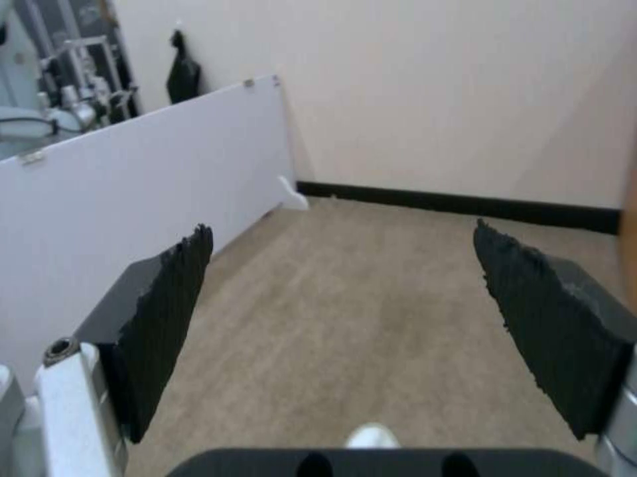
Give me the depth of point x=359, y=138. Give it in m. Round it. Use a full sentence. In this image, the depth of point x=359, y=138 is roughly 1.20 m.
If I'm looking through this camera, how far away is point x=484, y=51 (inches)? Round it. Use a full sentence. In this image, the depth of point x=484, y=51 is roughly 34 in.
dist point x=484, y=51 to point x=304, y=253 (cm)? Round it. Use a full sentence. The 3D distance between point x=484, y=51 and point x=304, y=253 comes to 68 cm.
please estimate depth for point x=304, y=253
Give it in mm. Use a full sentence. The distance from the camera to point x=304, y=253 is 1085 mm.
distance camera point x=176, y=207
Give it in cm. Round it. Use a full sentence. In this image, the depth of point x=176, y=207 is roughly 101 cm.
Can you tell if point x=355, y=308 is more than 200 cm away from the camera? No
